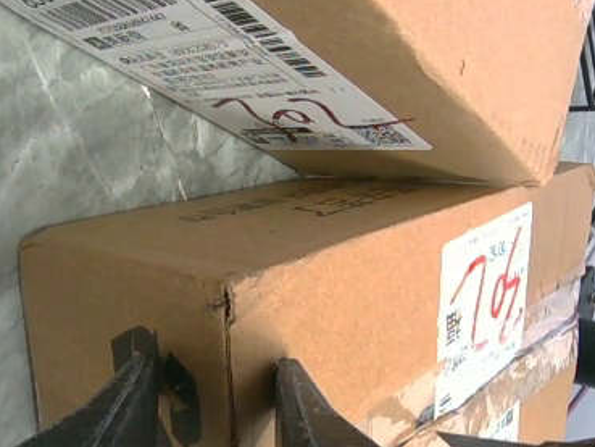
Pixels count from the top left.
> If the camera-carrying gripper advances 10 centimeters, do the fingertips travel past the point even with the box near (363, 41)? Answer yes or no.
yes
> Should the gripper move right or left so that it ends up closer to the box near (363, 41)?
right
